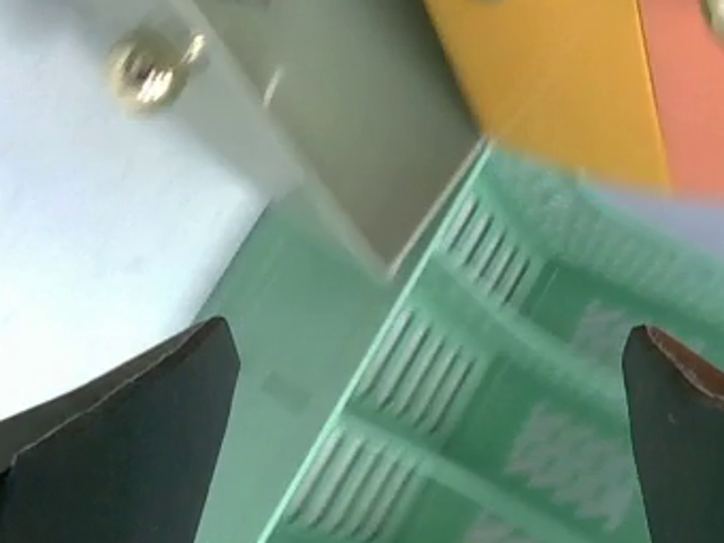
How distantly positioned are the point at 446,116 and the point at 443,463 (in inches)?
11.22

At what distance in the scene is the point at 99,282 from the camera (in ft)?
1.12

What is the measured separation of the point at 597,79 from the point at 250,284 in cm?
18.8

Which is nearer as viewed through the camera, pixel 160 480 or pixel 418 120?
pixel 160 480

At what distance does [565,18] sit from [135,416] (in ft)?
0.62

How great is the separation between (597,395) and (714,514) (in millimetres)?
450

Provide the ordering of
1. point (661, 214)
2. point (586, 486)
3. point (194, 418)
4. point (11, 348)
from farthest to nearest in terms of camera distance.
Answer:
point (661, 214), point (586, 486), point (11, 348), point (194, 418)

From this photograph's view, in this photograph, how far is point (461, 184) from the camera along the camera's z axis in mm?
350

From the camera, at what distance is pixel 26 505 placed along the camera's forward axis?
8.2cm

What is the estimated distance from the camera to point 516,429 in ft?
1.85

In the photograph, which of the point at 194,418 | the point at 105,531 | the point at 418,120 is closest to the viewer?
the point at 105,531

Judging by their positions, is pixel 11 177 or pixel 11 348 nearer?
pixel 11 177

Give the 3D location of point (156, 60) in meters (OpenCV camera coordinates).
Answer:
(-0.063, -0.066, 0.267)

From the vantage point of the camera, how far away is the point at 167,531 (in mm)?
119

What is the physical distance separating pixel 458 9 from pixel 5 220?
17.4cm

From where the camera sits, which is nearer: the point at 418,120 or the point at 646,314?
the point at 418,120

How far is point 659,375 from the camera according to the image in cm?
11.6

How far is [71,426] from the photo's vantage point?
0.321 feet

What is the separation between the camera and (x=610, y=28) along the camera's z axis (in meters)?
0.24

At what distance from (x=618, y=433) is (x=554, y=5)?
356mm

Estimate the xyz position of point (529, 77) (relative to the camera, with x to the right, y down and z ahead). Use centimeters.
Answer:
(5.8, -6.7, 28.4)

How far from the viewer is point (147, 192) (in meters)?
0.34

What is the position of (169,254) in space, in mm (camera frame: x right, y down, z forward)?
(-79, -7, 361)
